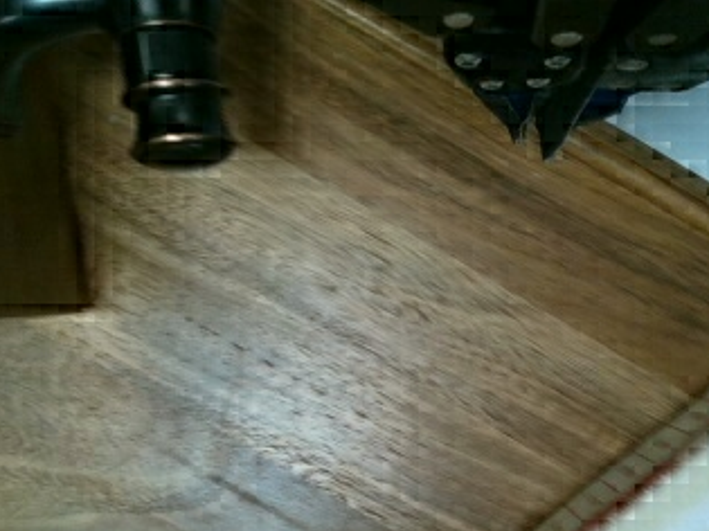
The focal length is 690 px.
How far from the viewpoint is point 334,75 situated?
22.8 cm

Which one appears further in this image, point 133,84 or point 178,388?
point 178,388

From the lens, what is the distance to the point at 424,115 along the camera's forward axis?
0.747 ft

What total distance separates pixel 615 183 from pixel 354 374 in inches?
4.22

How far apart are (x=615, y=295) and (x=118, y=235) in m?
0.164

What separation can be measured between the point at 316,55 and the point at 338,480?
0.455ft

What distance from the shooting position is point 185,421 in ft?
0.746

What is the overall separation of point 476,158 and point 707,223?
0.081 m

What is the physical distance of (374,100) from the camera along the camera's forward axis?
228mm

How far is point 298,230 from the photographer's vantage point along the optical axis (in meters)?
0.229

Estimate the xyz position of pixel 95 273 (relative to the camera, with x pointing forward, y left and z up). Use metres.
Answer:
(0.229, 0.082, -0.002)

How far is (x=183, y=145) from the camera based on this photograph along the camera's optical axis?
0.530 feet

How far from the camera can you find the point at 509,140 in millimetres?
227

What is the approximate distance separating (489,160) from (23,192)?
13.8 centimetres

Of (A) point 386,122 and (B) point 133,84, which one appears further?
(A) point 386,122

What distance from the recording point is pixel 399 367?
0.228 m

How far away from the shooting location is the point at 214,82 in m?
0.164

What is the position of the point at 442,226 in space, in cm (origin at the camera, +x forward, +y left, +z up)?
(22.8, -2.9, 1.3)

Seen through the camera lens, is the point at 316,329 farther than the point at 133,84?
Yes

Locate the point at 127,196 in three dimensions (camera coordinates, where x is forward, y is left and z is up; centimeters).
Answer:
(22.9, 7.3, 2.2)

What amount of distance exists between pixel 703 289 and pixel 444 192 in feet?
0.303
